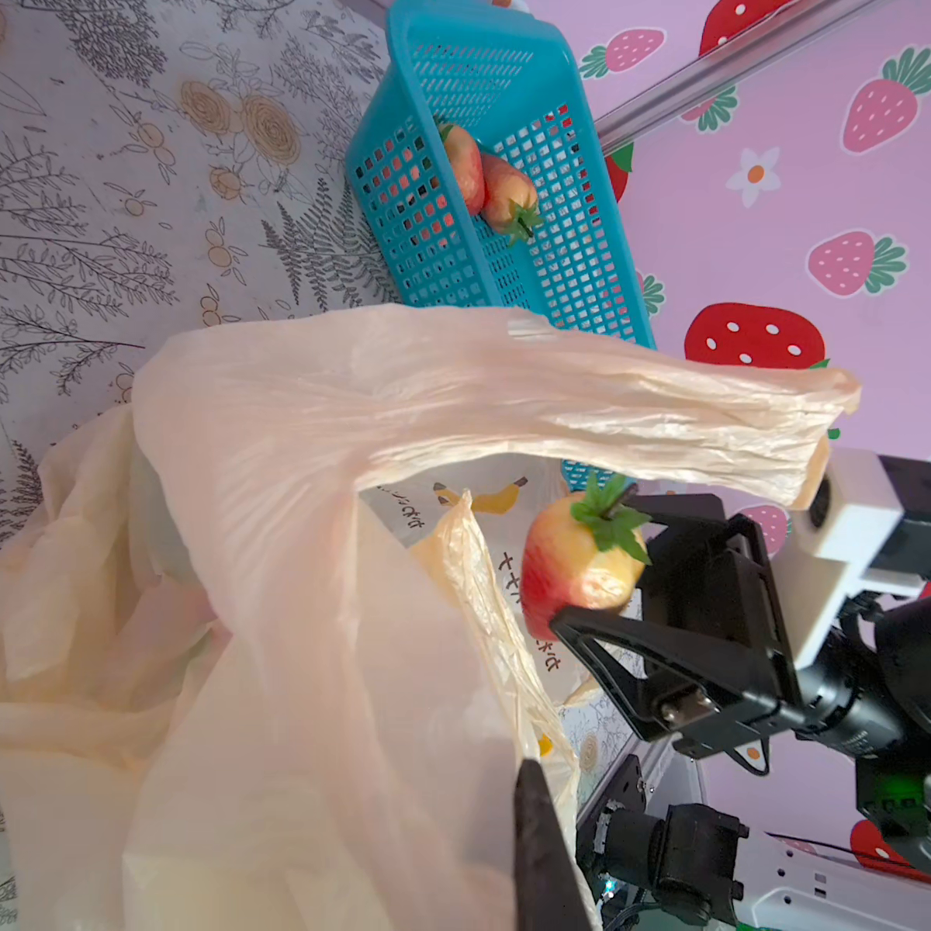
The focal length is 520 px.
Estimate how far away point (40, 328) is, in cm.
23.7
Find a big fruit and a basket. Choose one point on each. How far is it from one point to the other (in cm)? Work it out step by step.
Big fruit: at (586, 560), depth: about 22.1 cm
Basket: at (482, 69), depth: about 41.4 cm
Gap across the image: about 34.6 cm
Depth gap = 41.4 - 22.1 = 19.3 cm
Distance = sqrt(gap across the image^2 + depth gap^2) = sqrt(34.6^2 + 19.3^2) = 39.6 cm
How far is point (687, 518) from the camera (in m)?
0.251
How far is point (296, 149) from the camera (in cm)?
35.3
